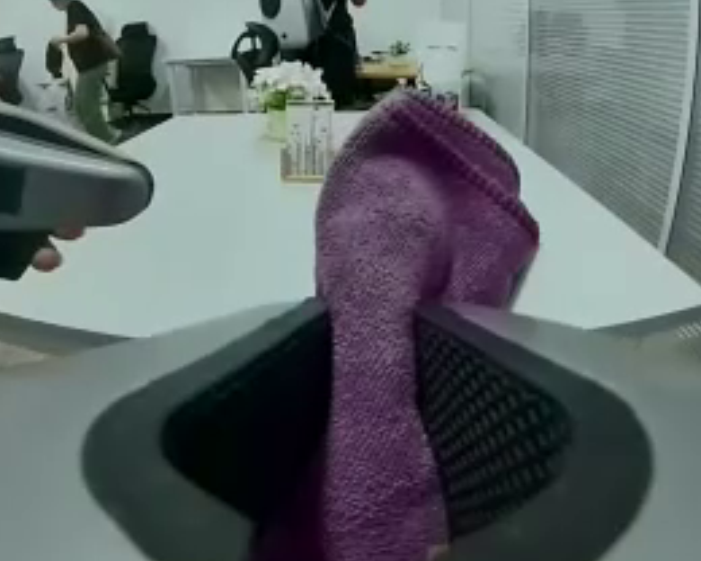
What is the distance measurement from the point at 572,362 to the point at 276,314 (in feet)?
0.234

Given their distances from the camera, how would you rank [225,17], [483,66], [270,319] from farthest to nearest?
[225,17] > [483,66] > [270,319]

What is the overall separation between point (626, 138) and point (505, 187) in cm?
135.6

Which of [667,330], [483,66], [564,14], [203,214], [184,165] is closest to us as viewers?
[667,330]

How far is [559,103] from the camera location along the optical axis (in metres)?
1.515

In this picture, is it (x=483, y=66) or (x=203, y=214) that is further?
(x=483, y=66)

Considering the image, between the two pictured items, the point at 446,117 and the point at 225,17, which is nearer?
the point at 446,117

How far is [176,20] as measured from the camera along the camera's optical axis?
3472mm

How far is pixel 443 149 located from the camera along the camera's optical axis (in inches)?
4.86

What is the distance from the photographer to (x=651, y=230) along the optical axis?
1.090 meters

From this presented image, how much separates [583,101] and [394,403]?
64.26 inches

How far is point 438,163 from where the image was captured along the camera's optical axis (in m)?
0.125

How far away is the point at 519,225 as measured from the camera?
5.10 inches

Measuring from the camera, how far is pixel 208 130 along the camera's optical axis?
1036 millimetres

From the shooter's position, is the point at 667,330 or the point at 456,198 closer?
the point at 456,198

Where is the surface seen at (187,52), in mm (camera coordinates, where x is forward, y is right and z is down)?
(3642, -1783, -2252)

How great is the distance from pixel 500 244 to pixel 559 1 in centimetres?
179.7

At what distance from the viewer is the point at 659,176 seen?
3.269ft

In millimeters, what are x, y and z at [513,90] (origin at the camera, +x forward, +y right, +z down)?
(1997, 931, -1009)

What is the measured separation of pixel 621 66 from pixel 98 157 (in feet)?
4.756

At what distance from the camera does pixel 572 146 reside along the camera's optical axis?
1486mm

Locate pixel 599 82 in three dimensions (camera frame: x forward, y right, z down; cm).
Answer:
(118.1, 90.5, -63.9)

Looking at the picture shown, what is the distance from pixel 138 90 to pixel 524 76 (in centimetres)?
389.7
